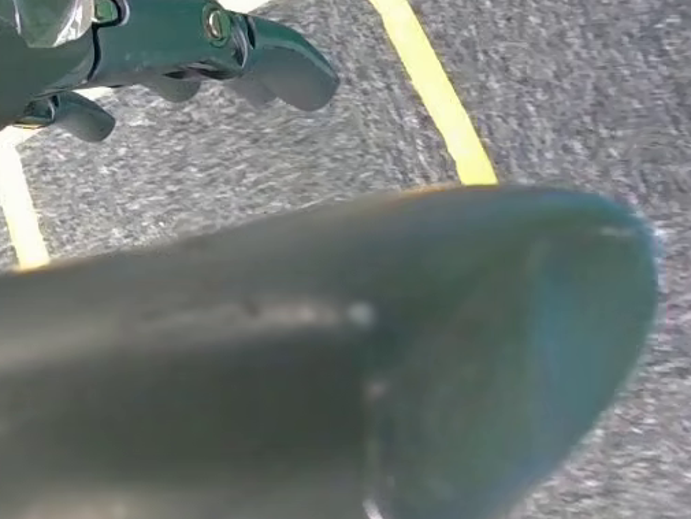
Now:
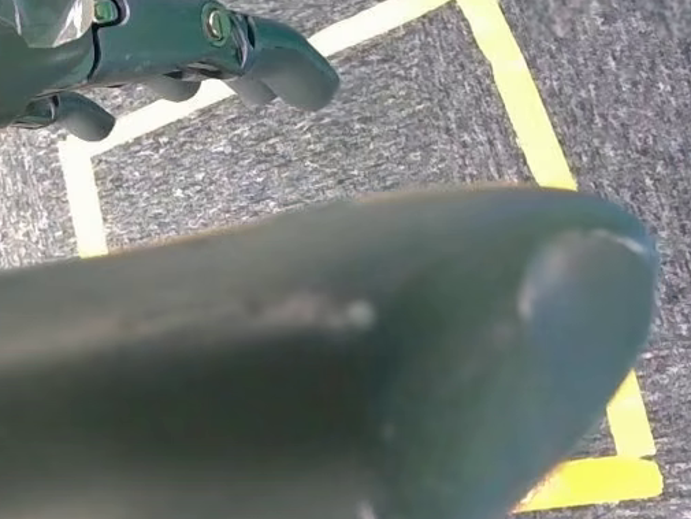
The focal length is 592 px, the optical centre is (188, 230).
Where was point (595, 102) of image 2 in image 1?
[477, 39]
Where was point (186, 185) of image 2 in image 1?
[110, 161]
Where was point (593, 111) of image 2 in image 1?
[475, 48]
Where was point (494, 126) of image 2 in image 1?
[390, 72]
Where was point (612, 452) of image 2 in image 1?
hidden
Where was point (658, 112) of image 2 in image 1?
[532, 44]
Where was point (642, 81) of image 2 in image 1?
[515, 16]
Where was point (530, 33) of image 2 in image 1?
out of view
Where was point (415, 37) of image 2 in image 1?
out of view
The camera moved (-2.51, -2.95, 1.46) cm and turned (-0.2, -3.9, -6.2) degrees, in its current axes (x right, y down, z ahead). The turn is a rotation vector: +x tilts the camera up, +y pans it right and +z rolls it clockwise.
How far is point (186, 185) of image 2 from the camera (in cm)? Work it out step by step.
Same point in image 1: (110, 161)
Lens distortion: small
With the camera's turn undone = (110, 161) rotated by (0.2, 3.9, 6.2) degrees = (159, 154)
Shift in y = 154 - 185 = -31 px
Pixels from centre = 154 - 230 = -76 px
Depth = (focal length * move down - pixels from centre * move ahead) / shift = (592 * (-2.95) - (-76) * 1.46) / (-31) = (-1746.4 - (-110.96)) / (-31) = -1635.44 / (-31) = 52.8 cm
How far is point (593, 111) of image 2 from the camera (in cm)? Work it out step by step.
Same point in image 1: (475, 48)
Lens distortion: small
With the camera's turn undone = (475, 48) rotated by (0.2, 3.9, 6.2) degrees = (546, 74)
Shift in x = 546 - 593 = -47 px
Pixels from centre = 546 - 188 = 358 px
Depth = (focal length * move right - pixels from centre * move ahead) / shift = (592 * (-2.51) - 358 * 1.46) / (-47) = (-1485.92 - 522.68) / (-47) = -2008.6 / (-47) = 42.7 cm
